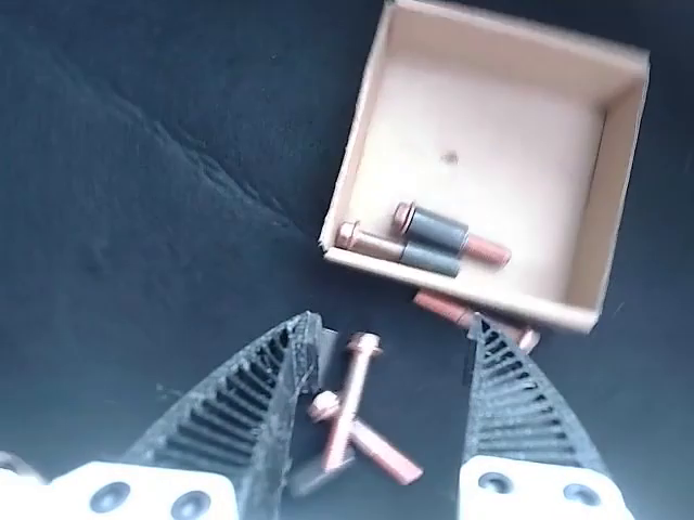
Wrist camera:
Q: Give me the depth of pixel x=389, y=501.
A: I'd say 29.0 cm.
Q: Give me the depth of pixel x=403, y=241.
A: I'd say 29.9 cm.
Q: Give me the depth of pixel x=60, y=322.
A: I'd say 30.0 cm.
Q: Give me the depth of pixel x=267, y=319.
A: I'd say 29.9 cm.
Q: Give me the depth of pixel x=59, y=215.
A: I'd say 30.9 cm.
